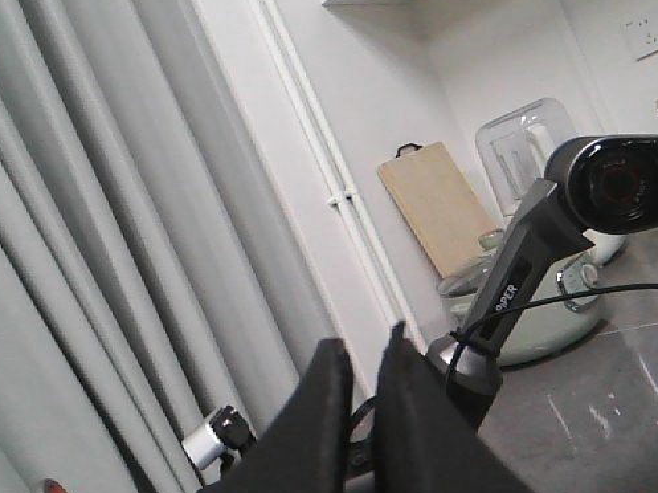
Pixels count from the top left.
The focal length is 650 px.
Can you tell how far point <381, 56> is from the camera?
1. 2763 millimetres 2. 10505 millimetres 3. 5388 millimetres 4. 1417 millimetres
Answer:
4. 1417 millimetres
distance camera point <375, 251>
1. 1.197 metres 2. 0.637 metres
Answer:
1. 1.197 metres
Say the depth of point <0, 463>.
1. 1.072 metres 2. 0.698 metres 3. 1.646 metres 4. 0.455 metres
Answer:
2. 0.698 metres
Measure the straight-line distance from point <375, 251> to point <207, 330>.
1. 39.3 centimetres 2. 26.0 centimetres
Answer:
1. 39.3 centimetres
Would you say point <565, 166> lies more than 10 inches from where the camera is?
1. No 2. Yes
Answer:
2. Yes
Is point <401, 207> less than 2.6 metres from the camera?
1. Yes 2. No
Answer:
1. Yes
